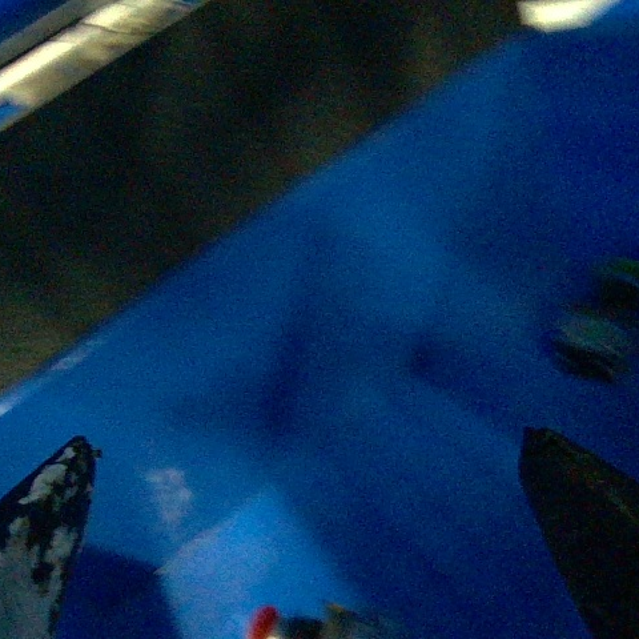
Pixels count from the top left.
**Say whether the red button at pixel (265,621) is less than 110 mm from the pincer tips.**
nope

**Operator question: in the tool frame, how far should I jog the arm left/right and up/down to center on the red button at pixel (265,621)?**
left: 5 mm; down: 192 mm

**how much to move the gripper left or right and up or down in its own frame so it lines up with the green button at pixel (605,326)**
right: 193 mm; down: 84 mm

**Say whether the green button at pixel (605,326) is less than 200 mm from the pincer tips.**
nope

